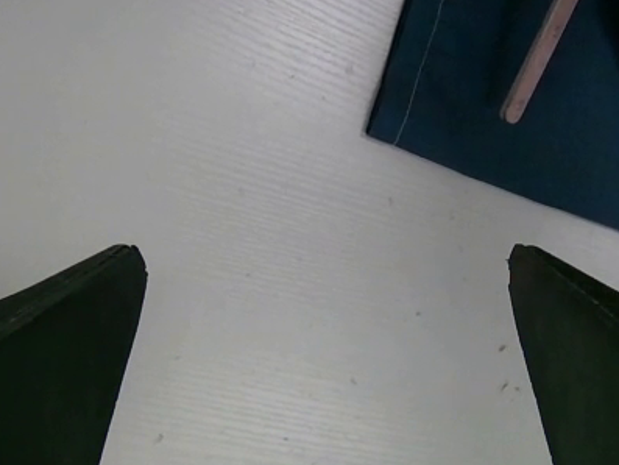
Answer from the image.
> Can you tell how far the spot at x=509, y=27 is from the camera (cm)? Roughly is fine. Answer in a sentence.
In camera coordinates, the spot at x=509, y=27 has a depth of 36 centimeters.
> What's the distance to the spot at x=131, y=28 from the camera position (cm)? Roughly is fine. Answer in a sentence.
From where the picture was taken, the spot at x=131, y=28 is about 30 centimeters away.
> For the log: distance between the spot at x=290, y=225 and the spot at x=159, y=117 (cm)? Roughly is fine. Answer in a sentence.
The distance from the spot at x=290, y=225 to the spot at x=159, y=117 is 9 centimeters.
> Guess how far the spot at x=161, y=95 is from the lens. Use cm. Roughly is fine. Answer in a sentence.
The distance between the lens and the spot at x=161, y=95 is 31 centimeters.
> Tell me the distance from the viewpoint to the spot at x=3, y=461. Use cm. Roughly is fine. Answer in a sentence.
Relative to the camera, the spot at x=3, y=461 sits at a depth of 10 centimeters.
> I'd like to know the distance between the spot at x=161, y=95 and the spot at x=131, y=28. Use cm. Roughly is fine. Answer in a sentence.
The estimated distance from the spot at x=131, y=28 to the spot at x=161, y=95 is 4 centimeters.
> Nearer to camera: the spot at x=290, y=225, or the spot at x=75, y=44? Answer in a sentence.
Of the spot at x=290, y=225 and the spot at x=75, y=44, nearest the camera position is the spot at x=75, y=44.
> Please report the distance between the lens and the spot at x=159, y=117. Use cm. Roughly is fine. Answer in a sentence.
From the lens, the spot at x=159, y=117 is about 31 centimeters away.
